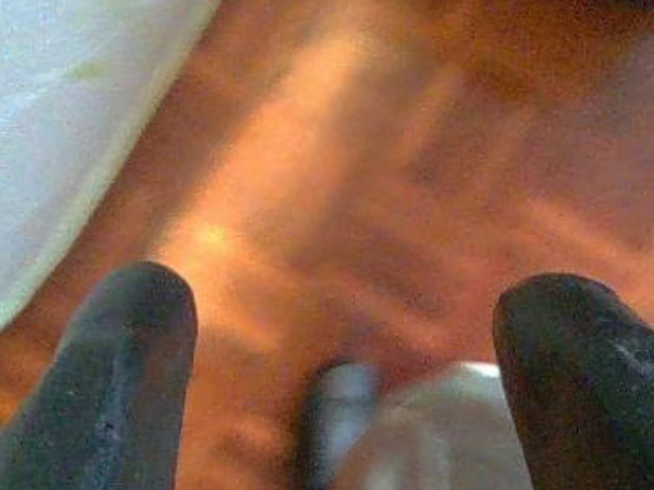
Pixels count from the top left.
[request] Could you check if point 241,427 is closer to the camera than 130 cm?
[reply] Yes
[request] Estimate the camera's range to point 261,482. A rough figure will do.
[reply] 64 cm
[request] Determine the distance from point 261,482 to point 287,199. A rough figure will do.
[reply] 26 cm
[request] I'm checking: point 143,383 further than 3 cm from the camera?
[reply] Yes
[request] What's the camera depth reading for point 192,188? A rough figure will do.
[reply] 64 cm
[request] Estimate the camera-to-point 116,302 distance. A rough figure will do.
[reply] 8 cm
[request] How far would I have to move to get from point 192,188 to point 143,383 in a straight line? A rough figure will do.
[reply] 58 cm
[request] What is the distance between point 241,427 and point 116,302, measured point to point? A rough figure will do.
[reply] 58 cm
